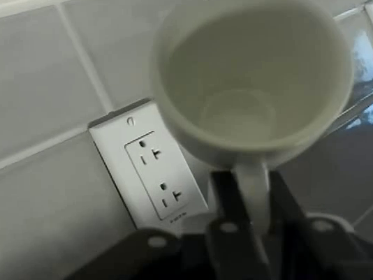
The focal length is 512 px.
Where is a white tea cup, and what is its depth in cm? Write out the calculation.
Pixel: (244, 151)
Edge pixels: (151, 84), (353, 67)
Size in the image = √((353 − 151)² + (84 − 67)²) = 203 px
True size ≈ 6.2 cm
Depth = focal length × true size / size in the image = 512 × 6.2 / 203 = 15.6 cm
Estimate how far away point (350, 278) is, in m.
0.098
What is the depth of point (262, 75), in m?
0.195
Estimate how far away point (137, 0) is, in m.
0.470
